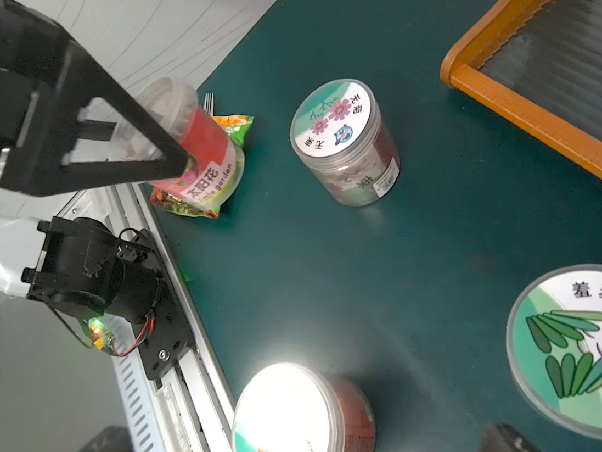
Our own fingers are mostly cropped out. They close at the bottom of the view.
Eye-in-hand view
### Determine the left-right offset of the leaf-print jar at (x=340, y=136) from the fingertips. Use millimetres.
32 millimetres right, approximately.

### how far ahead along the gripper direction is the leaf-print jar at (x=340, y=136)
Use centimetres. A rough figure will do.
I'd say 26 centimetres.

